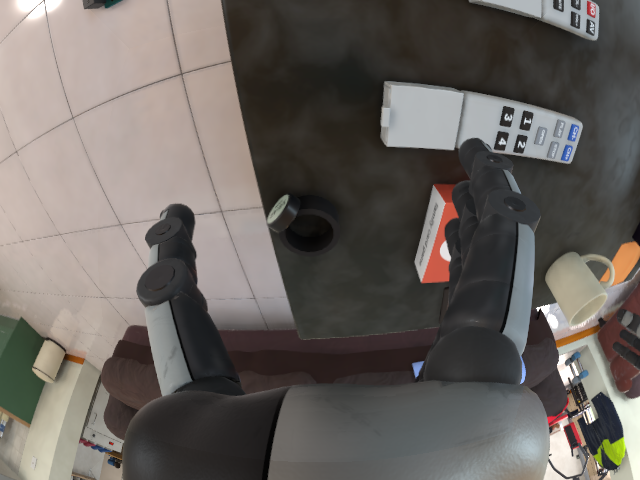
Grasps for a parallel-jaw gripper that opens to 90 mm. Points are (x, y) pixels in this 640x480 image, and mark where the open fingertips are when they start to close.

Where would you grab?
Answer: [[260, 219], [349, 224]]

